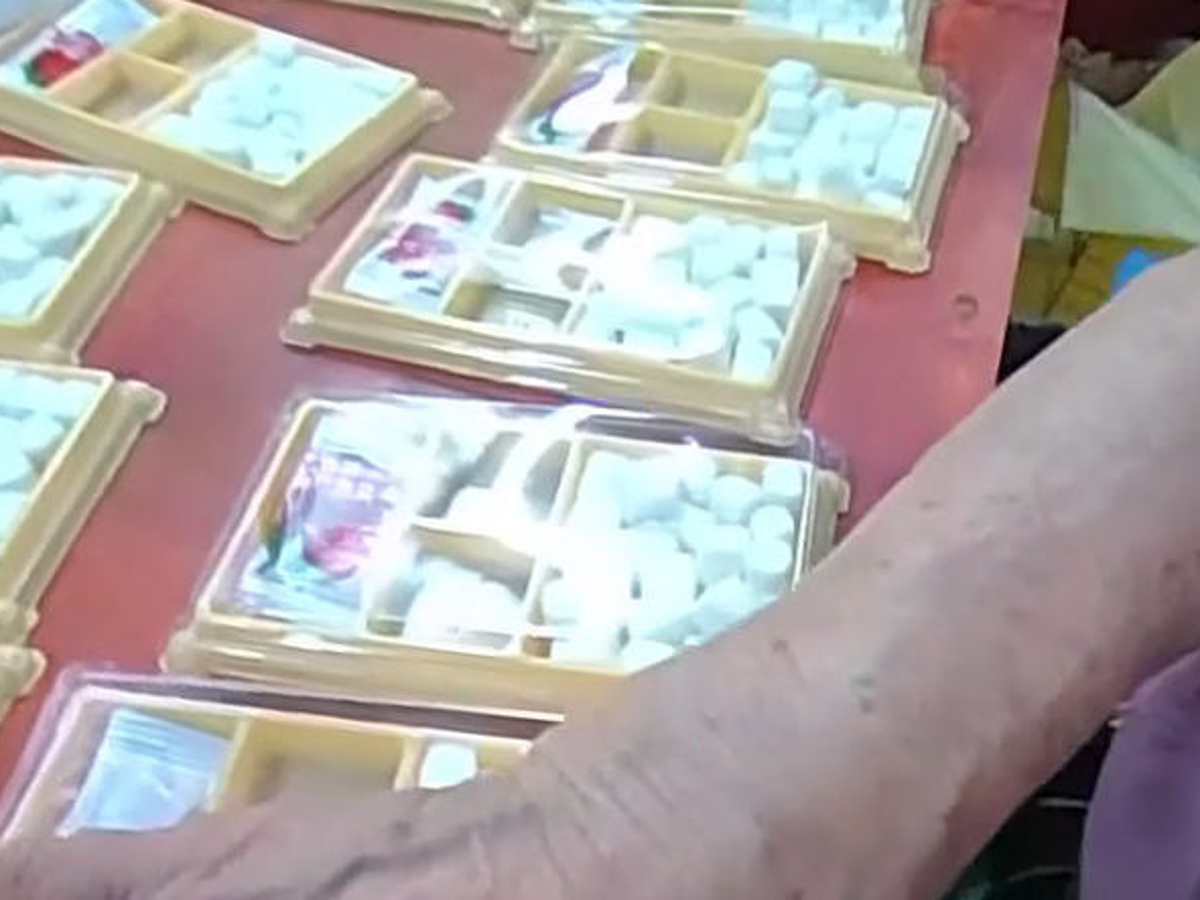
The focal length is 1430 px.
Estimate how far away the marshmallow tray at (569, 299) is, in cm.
38.8
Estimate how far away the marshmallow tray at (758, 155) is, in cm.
44.2
